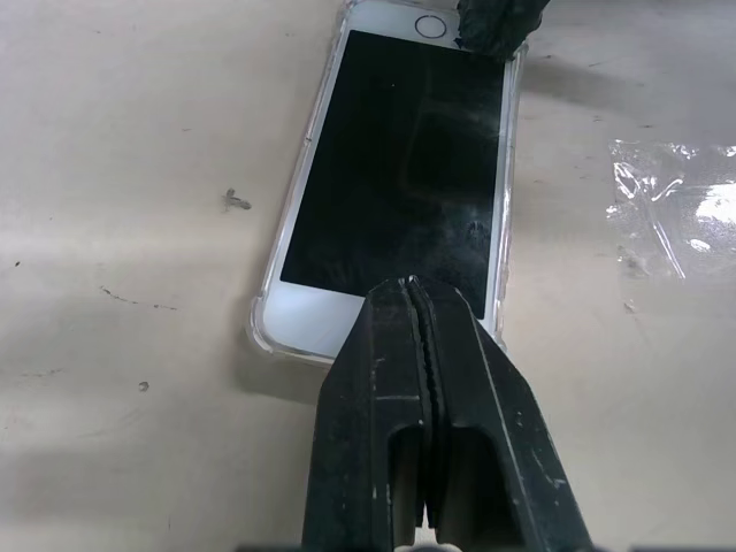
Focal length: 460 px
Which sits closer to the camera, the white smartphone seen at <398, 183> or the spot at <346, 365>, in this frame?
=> the spot at <346, 365>
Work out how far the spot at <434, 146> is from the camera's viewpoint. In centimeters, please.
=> It's roughly 12.3 centimeters from the lens.
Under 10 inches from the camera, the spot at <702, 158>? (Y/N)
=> Y
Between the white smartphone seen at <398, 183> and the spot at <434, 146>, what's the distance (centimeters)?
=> It comes to 1.6 centimeters.
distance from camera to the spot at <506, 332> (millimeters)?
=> 109 millimeters or so.
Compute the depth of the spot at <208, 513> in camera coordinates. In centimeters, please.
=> Approximately 9.2 centimeters.
